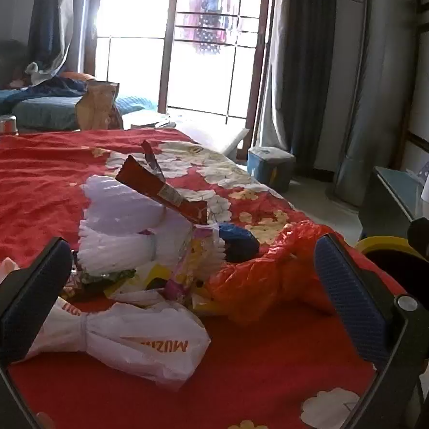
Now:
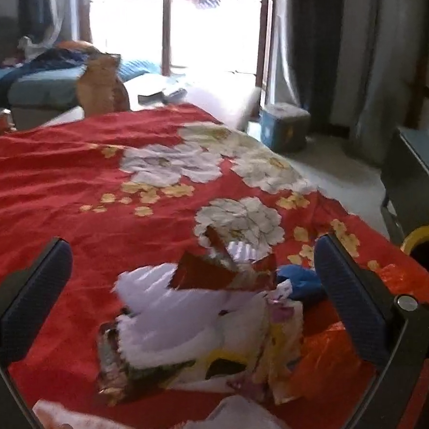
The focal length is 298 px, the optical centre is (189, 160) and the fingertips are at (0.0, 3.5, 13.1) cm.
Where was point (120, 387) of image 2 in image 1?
[73, 287]
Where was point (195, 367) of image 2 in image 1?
[136, 281]
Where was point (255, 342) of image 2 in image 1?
[179, 252]
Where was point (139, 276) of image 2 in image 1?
[101, 181]
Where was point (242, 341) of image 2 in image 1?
[171, 253]
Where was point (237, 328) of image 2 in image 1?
[168, 241]
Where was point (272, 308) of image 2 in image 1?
[196, 230]
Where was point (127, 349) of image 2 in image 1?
[82, 254]
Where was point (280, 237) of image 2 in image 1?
[227, 218]
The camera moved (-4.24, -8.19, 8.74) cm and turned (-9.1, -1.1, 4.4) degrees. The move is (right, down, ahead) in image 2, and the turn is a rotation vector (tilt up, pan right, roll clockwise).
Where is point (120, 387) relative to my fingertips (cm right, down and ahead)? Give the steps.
Match in image 1: (73, 287)
Lens distortion: too large to triangulate
Depth by eye ≈ 16.5 cm
Right of the camera ≈ -5.0 cm
Down from the camera ≈ 16.5 cm
Offset = (right, down, depth) - fingertips = (-5.0, 16.5, 16.5) - (0.0, 3.5, 13.1) = (-5.0, 13.0, 3.4) cm
Would the fingertips close on that exact spot? no
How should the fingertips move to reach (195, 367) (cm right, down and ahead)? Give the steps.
Match in image 1: (136, 281)
Lens distortion: too large to triangulate
Depth by eye ≈ 18.6 cm
Right of the camera ≈ 0.5 cm
Down from the camera ≈ 15.7 cm
Offset = (right, down, depth) - fingertips = (0.5, 15.7, 18.6) - (0.0, 3.5, 13.1) = (0.5, 12.2, 5.5) cm
Would the fingertips close on that exact spot? no
